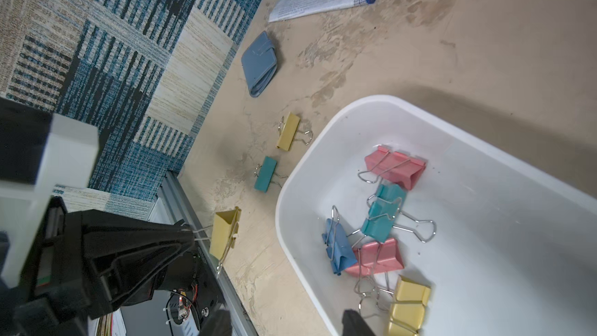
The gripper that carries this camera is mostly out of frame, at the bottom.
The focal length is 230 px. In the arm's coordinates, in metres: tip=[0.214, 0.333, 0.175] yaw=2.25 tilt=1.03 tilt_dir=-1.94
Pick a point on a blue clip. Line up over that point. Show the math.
Blue clip: pixel (391, 196)
Going straight down, the gripper lands at: (393, 308)
Error right in the picture ≈ 0.013 m
Error up in the picture ≈ 0.092 m
Picture right, in the arm's axes = (cos(yaw), sin(yaw)) = (cos(2.25), sin(2.25)) = (-0.628, 0.778)
Picture up, in the arm's axes = (-sin(yaw), cos(yaw)) = (-0.778, -0.628)
Move = error right × picture right + error up × picture up = 0.013 × (-0.628, 0.778) + 0.092 × (-0.778, -0.628) = (-0.080, -0.048) m
Goal = tip + move = (0.214, 0.333) + (-0.080, -0.048) = (0.134, 0.285) m
Distance to move = √((-0.080)² + (-0.048)²) = 0.093 m
Lined up already (within 0.02 m)? 0.093 ≥ 0.02, so no
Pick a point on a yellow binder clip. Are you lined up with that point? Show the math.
Yellow binder clip: pixel (288, 126)
Going straight down, the gripper lands at: (393, 308)
Error right in the picture ≈ -0.115 m
Error up in the picture ≈ 0.227 m
Picture right, in the arm's axes = (cos(yaw), sin(yaw)) = (cos(2.25), sin(2.25)) = (-0.628, 0.778)
Picture up, in the arm's axes = (-sin(yaw), cos(yaw)) = (-0.778, -0.628)
Move = error right × picture right + error up × picture up = -0.115 × (-0.628, 0.778) + 0.227 × (-0.778, -0.628) = (-0.104, -0.232) m
Goal = tip + move = (0.214, 0.333) + (-0.104, -0.232) = (0.110, 0.101) m
Distance to move = √((-0.104)² + (-0.232)²) = 0.254 m
Lined up (within 0.02 m)? 0.254 ≥ 0.02, so no
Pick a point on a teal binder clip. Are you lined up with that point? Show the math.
Teal binder clip: pixel (263, 172)
Going straight down, the gripper lands at: (393, 308)
Error right in the picture ≈ -0.166 m
Error up in the picture ≈ 0.172 m
Picture right, in the arm's axes = (cos(yaw), sin(yaw)) = (cos(2.25), sin(2.25)) = (-0.628, 0.778)
Picture up, in the arm's axes = (-sin(yaw), cos(yaw)) = (-0.778, -0.628)
Move = error right × picture right + error up × picture up = -0.166 × (-0.628, 0.778) + 0.172 × (-0.778, -0.628) = (-0.030, -0.237) m
Goal = tip + move = (0.214, 0.333) + (-0.030, -0.237) = (0.184, 0.096) m
Distance to move = √((-0.030)² + (-0.237)²) = 0.239 m
Lined up (within 0.02 m)? 0.239 ≥ 0.02, so no
